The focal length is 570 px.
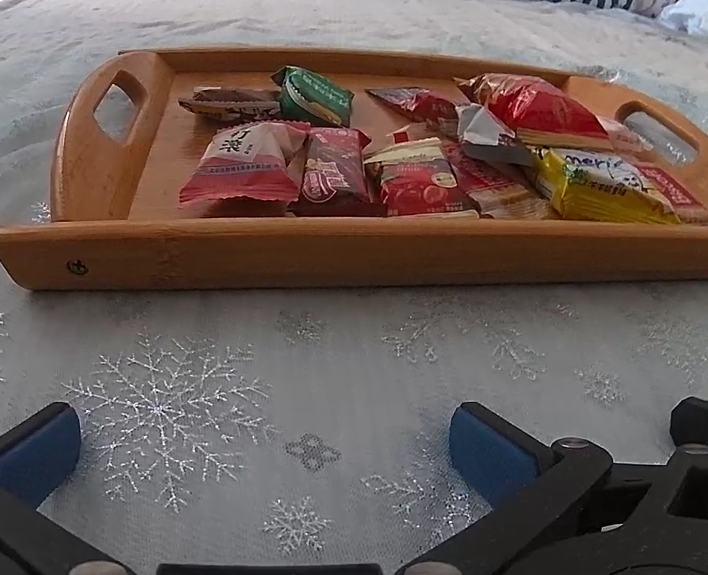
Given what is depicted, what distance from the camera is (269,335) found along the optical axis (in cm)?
18.0

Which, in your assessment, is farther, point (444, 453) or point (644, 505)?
point (444, 453)

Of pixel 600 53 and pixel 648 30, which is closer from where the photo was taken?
pixel 600 53

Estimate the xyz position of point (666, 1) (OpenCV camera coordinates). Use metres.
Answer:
(0.818, -0.698, 1.151)

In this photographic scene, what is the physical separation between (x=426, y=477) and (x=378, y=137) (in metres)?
0.207

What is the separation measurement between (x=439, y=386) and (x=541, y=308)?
0.062 m

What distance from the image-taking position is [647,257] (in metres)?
0.219

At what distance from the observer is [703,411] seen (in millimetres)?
146

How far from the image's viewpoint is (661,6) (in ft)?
3.793

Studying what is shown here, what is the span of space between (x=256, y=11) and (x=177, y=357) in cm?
59.8

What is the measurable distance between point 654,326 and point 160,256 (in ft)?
0.615

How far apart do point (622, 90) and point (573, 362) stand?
0.284m

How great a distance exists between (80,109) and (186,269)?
0.356ft

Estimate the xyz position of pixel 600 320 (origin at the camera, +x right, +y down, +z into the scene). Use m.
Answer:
(0.095, 0.013, 0.204)

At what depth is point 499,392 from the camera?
0.560 ft

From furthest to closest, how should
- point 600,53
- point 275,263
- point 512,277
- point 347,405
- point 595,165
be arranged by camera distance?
point 600,53 > point 595,165 > point 512,277 > point 275,263 > point 347,405

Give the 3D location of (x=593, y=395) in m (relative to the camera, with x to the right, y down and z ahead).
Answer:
(0.079, 0.035, 0.172)

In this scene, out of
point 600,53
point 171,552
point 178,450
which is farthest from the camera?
point 600,53

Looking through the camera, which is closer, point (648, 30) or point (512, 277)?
point (512, 277)

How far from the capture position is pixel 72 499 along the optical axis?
122 millimetres

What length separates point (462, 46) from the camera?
542mm

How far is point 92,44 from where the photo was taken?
1.565 feet

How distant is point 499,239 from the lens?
20.0 cm
